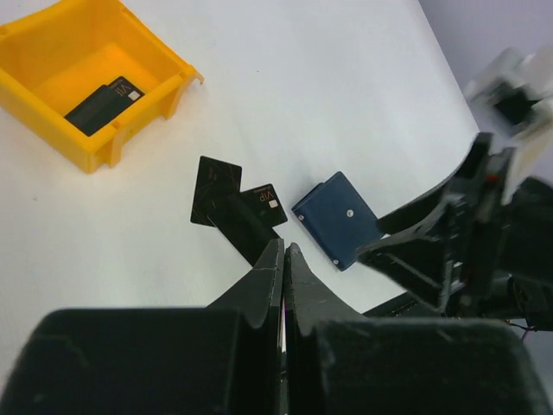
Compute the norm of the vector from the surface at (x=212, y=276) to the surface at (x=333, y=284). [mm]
Around 160 millimeters.
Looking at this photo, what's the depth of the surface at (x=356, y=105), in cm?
Around 56.1 centimeters.
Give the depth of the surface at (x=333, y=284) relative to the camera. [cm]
Around 43.1 centimeters.
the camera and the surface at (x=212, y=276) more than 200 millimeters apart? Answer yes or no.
Yes.
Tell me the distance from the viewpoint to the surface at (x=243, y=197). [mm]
Around 408 millimeters.
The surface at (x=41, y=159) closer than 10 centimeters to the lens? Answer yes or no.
No.
